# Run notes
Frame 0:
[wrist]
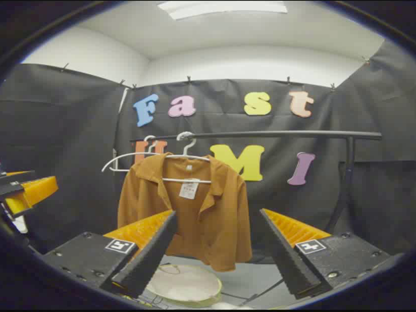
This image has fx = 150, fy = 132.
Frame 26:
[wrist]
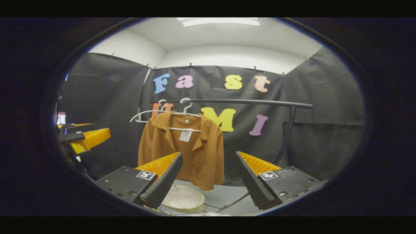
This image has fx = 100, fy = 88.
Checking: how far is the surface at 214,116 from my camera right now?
96.8 cm
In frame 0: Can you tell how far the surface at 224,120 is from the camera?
98.0 cm
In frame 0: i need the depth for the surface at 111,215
93.9 cm
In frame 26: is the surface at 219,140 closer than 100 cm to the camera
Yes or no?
yes
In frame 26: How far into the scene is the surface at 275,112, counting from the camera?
83.0 cm
